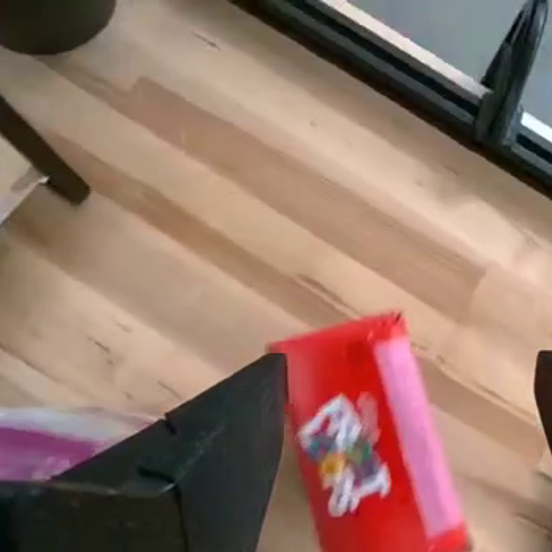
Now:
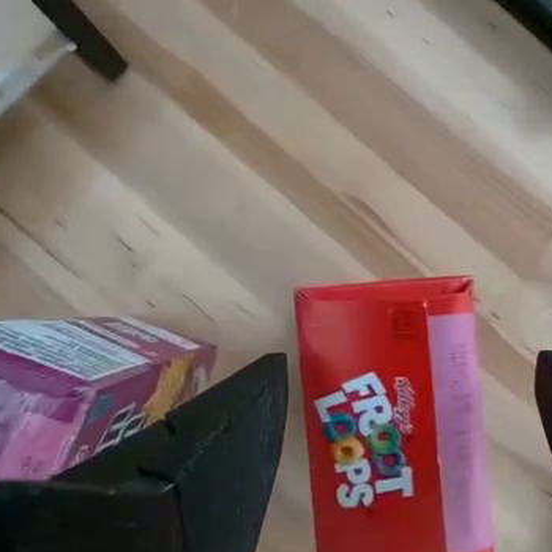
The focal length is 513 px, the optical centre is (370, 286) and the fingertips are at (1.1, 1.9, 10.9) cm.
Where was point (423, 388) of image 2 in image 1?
[382, 402]
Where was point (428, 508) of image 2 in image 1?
[404, 500]
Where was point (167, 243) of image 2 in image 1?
[140, 338]
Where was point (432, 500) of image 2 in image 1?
[406, 493]
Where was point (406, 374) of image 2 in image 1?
[367, 390]
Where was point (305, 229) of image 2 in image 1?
[263, 308]
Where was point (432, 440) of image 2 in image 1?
[397, 443]
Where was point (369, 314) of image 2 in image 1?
[328, 352]
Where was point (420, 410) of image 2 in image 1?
[383, 419]
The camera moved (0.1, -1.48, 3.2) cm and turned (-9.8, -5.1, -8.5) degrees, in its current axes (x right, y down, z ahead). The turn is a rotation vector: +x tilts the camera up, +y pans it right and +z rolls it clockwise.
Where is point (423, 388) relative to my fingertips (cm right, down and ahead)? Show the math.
Same point in image 1: (382, 402)
Lens distortion: small
With the camera's turn undone = (382, 402) rotated by (9.8, 5.1, 8.5) degrees = (416, 317)
Parallax in y = 317 - 388 = -71 px
Pixels from centre = 317 - 286 = 31 px
Depth = (focal length · move down - pixels from centre · move ahead) / parallax = (513 · (-1.48) - 31 · 3.2) / (-71) = (-759.24 - 99.2) / (-71) = -858.44 / (-71) = 12.1 cm
Right of the camera = (x - centre x) · depth / focal length = (423 - 370) · 12.1 / 513 = 1.3 cm
Down from the camera = (y - centre y) · depth / focal length = (388 - 286) · 12.1 / 513 = 2.4 cm
From the fingertips = (right, down, depth) - fingertips = (1.3, 2.4, 12.1) - (1.1, 1.9, 10.9) = (0.2, 0.5, 1.2) cm
Between the fingers? maybe
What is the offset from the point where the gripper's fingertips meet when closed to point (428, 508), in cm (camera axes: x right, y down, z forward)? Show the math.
Same point in image 1: (404, 500)
Lens distortion: small
With the camera's turn undone = (404, 500) rotated by (9.8, 5.1, 8.5) degrees = (423, 410)
Parallax in y = 410 - 508 = -98 px
Pixels from centre = 410 - 286 = 124 px
Depth = (focal length · move down - pixels from centre · move ahead) / parallax = (513 · (-1.48) - 124 · 3.2) / (-98) = (-759.24 - 396.8) / (-98) = -1156.04 / (-98) = 11.8 cm
Right of the camera = (x - centre x) · depth / focal length = (428 - 370) · 11.8 / 513 = 1.3 cm
Down from the camera = (y - centre y) · depth / focal length = (508 - 286) · 11.8 / 513 = 5.1 cm
From the fingertips = (right, down, depth) - fingertips = (1.3, 5.1, 11.8) - (1.1, 1.9, 10.9) = (0.2, 3.2, 0.9) cm
Between the fingers? no
